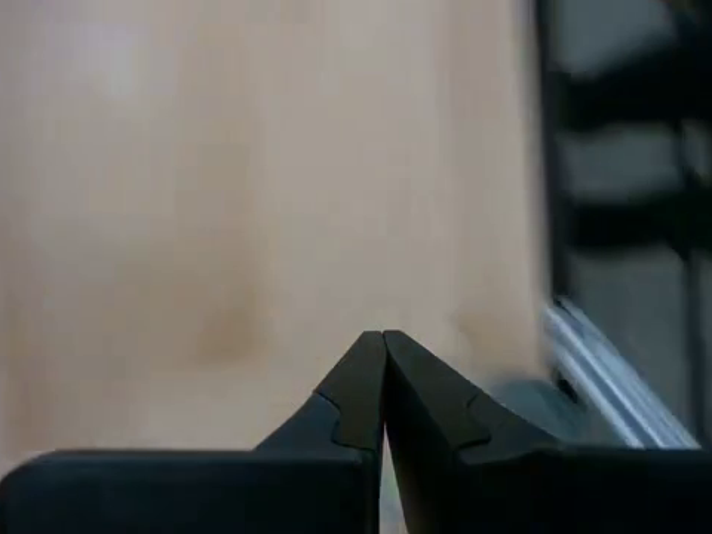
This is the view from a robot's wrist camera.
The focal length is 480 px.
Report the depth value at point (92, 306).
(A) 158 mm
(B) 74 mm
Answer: A
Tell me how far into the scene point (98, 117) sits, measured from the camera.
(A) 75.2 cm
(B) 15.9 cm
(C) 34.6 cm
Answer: B
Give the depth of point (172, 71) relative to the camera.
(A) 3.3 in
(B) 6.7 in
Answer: B
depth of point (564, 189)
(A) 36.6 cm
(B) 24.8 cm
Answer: B
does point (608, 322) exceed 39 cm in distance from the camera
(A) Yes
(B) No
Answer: B
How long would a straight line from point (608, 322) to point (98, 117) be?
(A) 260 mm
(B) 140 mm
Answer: A
